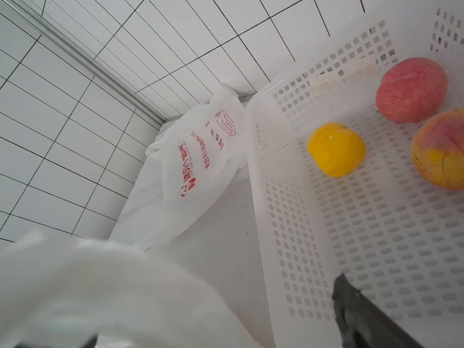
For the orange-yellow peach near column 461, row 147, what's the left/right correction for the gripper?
220 millimetres to the right.
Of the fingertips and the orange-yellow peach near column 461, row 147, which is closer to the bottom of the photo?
The fingertips.
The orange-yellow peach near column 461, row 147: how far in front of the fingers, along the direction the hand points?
133 millimetres.
